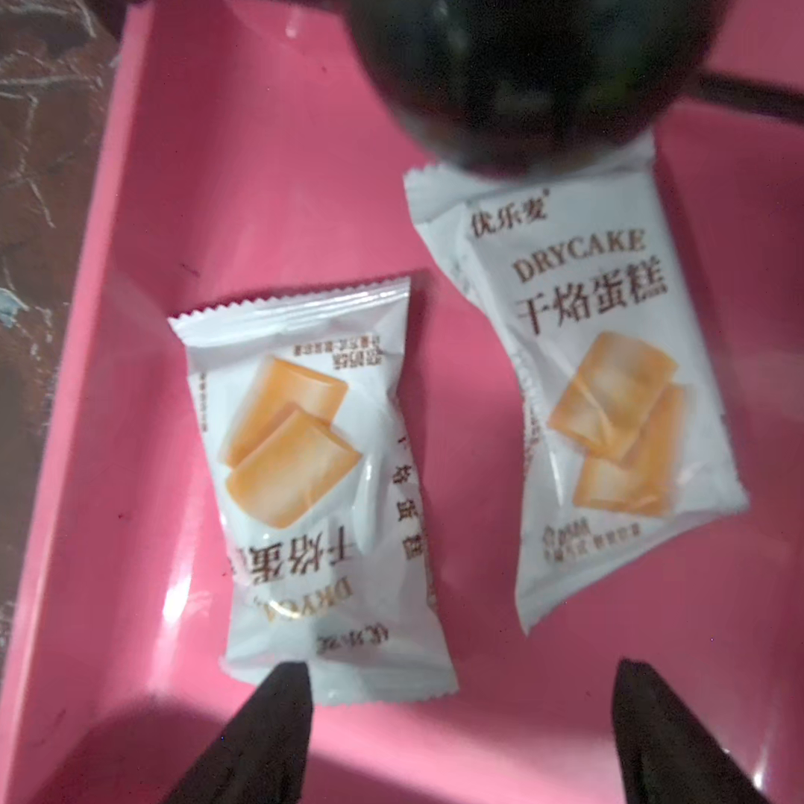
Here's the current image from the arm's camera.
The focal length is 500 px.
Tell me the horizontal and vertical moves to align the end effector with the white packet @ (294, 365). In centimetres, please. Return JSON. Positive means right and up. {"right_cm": -3.7, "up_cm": 4.5}
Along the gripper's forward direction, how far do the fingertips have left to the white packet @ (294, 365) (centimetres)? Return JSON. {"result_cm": 3.9}
